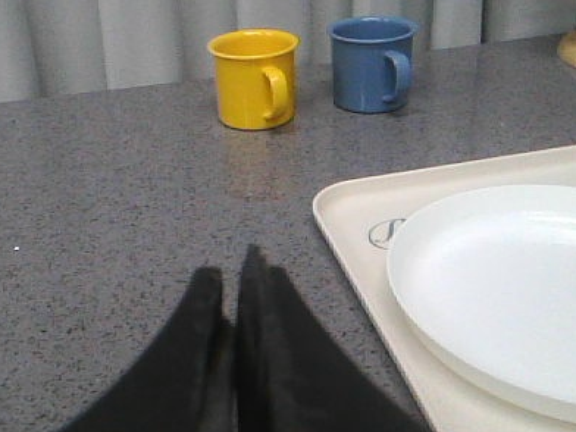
the spot at pixel 515,169 or the spot at pixel 379,74 in front = spot at pixel 515,169
which farther the spot at pixel 62,36 vs the spot at pixel 199,388 = spot at pixel 62,36
the spot at pixel 191,157 vs the spot at pixel 241,412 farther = spot at pixel 191,157
depth to the spot at pixel 141,38 (inches) = 27.6
estimated 3D distance, the spot at pixel 241,412 to the spot at pixel 141,38 (inches) = 25.2
